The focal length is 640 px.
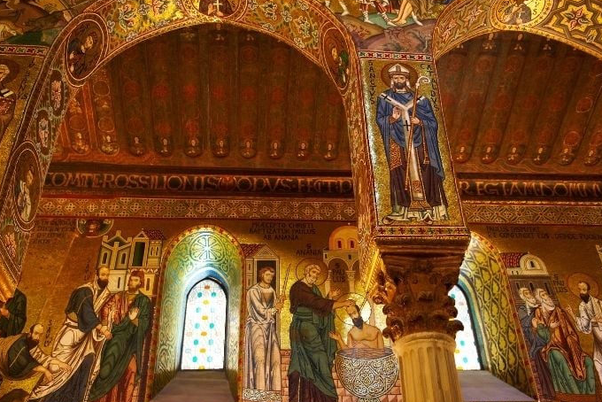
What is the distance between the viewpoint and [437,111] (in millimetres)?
6368

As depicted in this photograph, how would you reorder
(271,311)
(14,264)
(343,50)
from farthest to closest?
(271,311), (343,50), (14,264)

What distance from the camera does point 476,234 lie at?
9414 mm

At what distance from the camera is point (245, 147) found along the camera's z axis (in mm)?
9911

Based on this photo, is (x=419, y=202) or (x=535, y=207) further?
(x=535, y=207)

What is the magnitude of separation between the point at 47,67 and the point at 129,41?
1.29 meters

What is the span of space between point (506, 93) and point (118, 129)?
585 cm

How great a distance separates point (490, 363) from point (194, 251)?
4.43 m

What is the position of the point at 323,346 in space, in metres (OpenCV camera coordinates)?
(0.29, 1.85, 8.19)

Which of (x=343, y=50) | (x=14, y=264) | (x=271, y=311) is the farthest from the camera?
(x=271, y=311)

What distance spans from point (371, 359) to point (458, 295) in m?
2.09

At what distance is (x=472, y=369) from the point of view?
8.85 metres

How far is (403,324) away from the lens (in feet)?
17.2

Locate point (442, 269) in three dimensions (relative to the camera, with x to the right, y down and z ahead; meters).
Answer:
(1.18, 0.57, 5.38)

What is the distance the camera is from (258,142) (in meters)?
9.93

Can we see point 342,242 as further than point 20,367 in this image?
Yes

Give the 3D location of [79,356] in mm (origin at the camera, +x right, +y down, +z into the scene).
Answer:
(-2714, 1901, 7859)

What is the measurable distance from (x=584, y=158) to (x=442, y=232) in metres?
5.85

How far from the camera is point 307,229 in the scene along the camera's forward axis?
9.25 meters

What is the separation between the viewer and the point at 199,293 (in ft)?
30.0

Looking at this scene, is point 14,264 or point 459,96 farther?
point 459,96

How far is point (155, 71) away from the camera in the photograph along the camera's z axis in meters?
9.07

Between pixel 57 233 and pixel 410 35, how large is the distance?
5.46 metres
